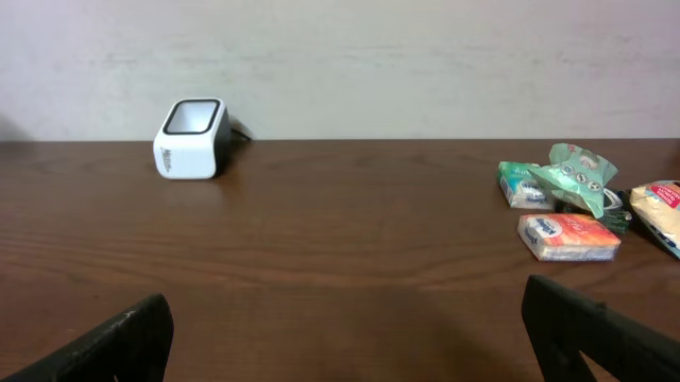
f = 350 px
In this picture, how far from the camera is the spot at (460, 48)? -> I'd say 52.9 cm.
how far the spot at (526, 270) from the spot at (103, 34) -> Just about 68.1 cm.
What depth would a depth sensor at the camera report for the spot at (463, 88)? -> The spot at (463, 88) sits about 56.0 cm away.
